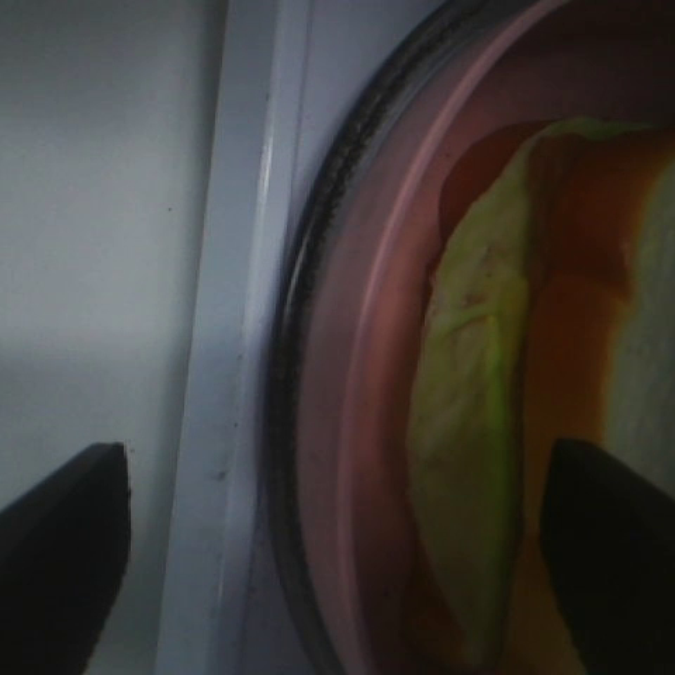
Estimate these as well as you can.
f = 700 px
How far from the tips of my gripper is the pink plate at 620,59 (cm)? 15
